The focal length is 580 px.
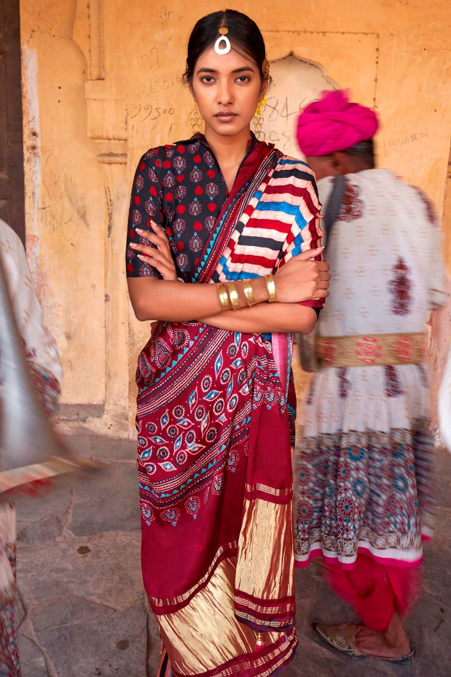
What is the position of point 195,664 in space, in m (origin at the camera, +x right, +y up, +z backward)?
(-0.09, -0.95, -1.71)

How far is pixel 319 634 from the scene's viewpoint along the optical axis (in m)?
2.14

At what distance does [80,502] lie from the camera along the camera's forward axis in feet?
9.89

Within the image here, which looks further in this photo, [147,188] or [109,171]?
[109,171]

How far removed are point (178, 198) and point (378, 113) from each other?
219 centimetres

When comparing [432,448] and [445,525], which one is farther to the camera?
[445,525]

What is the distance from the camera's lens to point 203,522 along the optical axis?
5.55ft

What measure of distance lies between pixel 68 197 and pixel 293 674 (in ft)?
9.58

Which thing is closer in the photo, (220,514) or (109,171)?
(220,514)

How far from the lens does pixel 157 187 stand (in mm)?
1680

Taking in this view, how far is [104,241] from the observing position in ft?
12.2

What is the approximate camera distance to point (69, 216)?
371 centimetres

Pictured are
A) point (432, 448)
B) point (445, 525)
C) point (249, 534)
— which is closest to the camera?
point (249, 534)

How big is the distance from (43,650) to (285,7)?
333 cm

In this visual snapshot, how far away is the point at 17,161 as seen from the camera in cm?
376

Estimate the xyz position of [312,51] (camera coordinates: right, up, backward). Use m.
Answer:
(0.50, 1.64, -3.33)

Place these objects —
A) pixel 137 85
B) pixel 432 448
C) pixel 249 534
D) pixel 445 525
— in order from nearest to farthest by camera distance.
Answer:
pixel 249 534 < pixel 432 448 < pixel 445 525 < pixel 137 85

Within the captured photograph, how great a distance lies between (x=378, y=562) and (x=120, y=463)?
194 cm

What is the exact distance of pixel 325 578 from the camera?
246 centimetres

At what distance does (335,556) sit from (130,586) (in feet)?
2.89

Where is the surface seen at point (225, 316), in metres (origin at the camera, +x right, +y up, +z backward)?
(0.00, 0.06, -1.65)

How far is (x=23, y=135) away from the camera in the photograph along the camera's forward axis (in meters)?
3.64

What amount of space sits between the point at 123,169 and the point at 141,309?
7.00 ft
